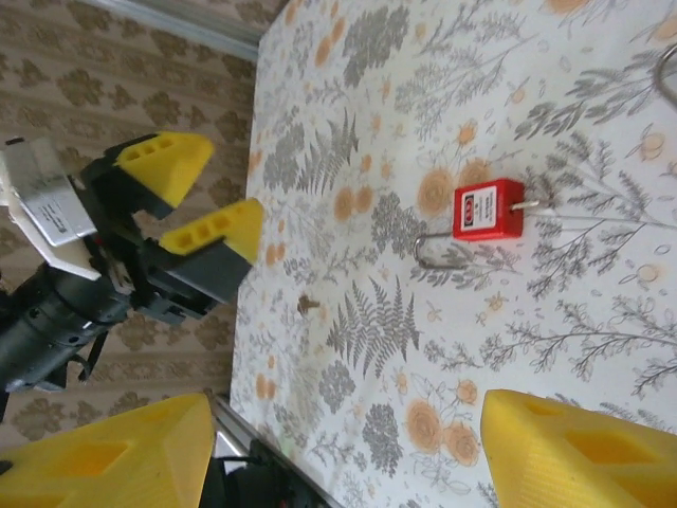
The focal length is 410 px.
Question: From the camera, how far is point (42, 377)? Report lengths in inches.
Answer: 11 inches.

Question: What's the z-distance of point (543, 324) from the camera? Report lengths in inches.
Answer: 10 inches.

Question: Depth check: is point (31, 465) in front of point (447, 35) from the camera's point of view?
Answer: Yes.

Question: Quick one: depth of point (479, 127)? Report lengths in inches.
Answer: 13 inches.

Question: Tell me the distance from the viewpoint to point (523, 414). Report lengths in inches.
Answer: 3 inches.

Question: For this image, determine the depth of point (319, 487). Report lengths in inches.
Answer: 18 inches.

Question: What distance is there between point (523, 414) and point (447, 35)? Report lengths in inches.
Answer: 14 inches.

